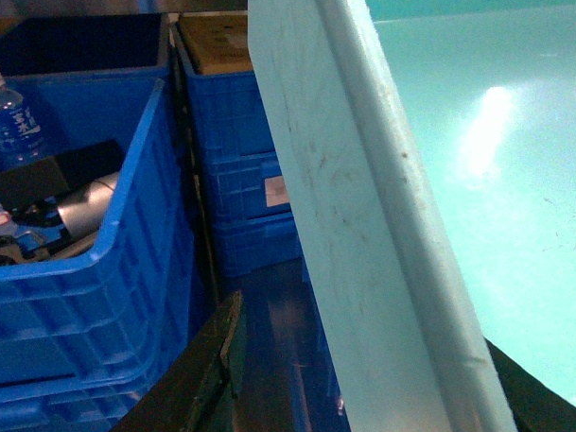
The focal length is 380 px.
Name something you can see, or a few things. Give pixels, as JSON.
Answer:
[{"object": "water bottle", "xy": [4, 119]}]

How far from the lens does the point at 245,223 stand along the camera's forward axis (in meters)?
0.760

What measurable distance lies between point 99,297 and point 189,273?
1.199ft

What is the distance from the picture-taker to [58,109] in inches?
23.15

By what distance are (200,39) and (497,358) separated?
2.606 feet

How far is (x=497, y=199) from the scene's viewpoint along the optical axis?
17.4cm

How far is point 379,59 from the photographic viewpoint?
61mm

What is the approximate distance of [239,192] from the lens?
0.713 meters

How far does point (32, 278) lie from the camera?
281mm

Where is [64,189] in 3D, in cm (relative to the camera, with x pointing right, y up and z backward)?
(-28.2, 3.3, -48.7)

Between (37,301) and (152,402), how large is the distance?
0.951 ft

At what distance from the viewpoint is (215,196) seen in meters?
0.705

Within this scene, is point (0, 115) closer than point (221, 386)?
No

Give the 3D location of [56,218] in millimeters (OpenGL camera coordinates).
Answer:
(-341, -4, -566)

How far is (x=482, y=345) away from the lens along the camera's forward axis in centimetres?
6.1

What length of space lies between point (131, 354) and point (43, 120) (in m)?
0.422

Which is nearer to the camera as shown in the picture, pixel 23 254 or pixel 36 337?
pixel 36 337

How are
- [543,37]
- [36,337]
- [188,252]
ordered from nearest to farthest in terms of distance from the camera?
[543,37] < [36,337] < [188,252]
